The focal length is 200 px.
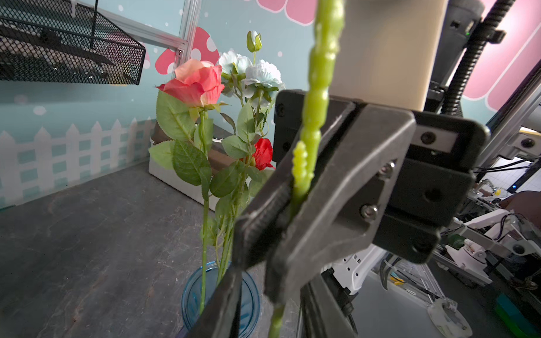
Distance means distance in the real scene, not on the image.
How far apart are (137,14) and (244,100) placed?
1.617ft

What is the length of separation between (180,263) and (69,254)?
0.223 m

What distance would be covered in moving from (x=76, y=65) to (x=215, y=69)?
0.293 metres

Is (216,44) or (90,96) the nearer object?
(90,96)

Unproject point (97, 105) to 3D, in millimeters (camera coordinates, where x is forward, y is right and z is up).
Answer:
(559, -502, 174)

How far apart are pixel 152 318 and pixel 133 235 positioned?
0.203 meters

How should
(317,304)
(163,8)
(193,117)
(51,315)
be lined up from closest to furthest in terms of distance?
(317,304)
(193,117)
(51,315)
(163,8)

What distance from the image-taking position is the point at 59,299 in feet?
1.182

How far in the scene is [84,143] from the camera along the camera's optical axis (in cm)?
57.3

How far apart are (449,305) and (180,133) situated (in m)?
0.958

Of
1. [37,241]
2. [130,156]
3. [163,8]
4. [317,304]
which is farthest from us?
[130,156]

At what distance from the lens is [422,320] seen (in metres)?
0.669

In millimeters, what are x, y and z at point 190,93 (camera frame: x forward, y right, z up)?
(235, -97, 86)

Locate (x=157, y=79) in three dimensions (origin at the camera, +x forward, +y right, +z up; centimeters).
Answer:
(70.6, -41.4, 30.8)

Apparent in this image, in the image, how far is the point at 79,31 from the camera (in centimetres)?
41.7

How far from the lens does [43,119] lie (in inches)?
18.28

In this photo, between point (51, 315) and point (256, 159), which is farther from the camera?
point (51, 315)

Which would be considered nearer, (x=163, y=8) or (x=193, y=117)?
(x=193, y=117)

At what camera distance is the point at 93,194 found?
1.833ft

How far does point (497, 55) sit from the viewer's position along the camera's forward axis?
507 millimetres

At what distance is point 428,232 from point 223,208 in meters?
0.256

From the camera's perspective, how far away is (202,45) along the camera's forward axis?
0.718 metres

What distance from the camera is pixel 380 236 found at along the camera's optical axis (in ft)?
0.353
